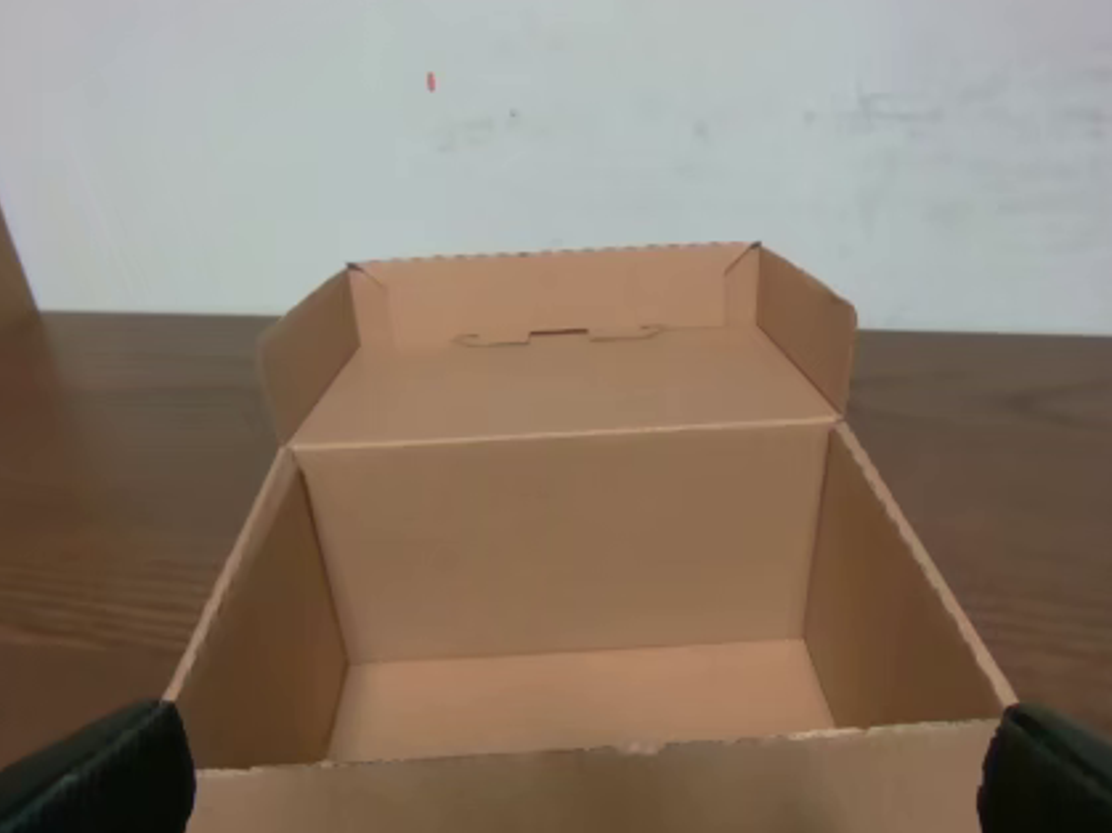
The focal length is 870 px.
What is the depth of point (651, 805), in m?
0.185
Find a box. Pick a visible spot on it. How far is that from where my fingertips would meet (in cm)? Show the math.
Where the fingertips would meet: pixel (571, 749), depth: about 9.5 cm
Box: pixel (587, 683), depth: about 32.9 cm
Forward = object depth - fingertip depth = 32.9 - 9.5 = 23.4 cm
Right of the fingertips: about 0.4 cm
Down from the fingertips: about 5.7 cm
Straight-line distance = sqrt(forward^2 + right^2 + down^2) = sqrt(23.4^2 + 0.4^2 + 5.7^2) = 24.1 cm
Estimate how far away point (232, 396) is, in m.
0.550
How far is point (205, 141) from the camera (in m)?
0.605
